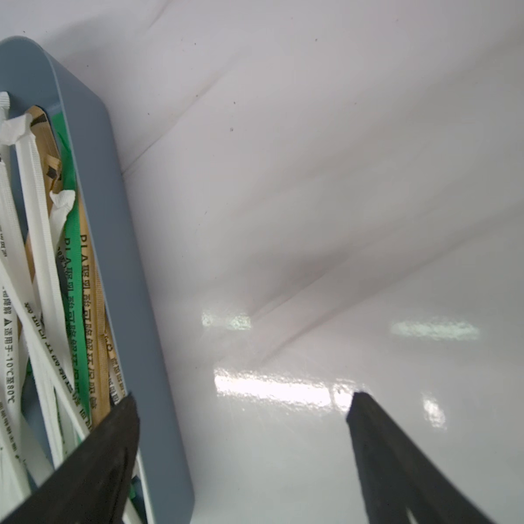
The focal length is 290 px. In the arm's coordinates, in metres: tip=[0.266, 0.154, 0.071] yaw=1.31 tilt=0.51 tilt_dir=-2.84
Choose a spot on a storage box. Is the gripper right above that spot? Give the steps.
Storage box: at (14, 68)
Going straight down, the gripper lands at: (278, 355)
Gap right in the picture ≈ -0.131 m
Gap up in the picture ≈ 0.138 m
Picture right, in the arm's axes = (cos(yaw), sin(yaw)) = (cos(1.31), sin(1.31)) = (0.258, 0.966)
Picture up, in the arm's axes = (-sin(yaw), cos(yaw)) = (-0.966, 0.258)
Move = gap right · picture right + gap up · picture up = -0.131 · (0.258, 0.966) + 0.138 · (-0.966, 0.258) = (-0.167, -0.091) m
New position = tip + move = (0.266, 0.154) + (-0.167, -0.091) = (0.099, 0.063) m
Length of the move = √((-0.167)² + (-0.091)²) = 0.190 m
Lined up (within 0.02 m)? 0.190 ≥ 0.02, so no
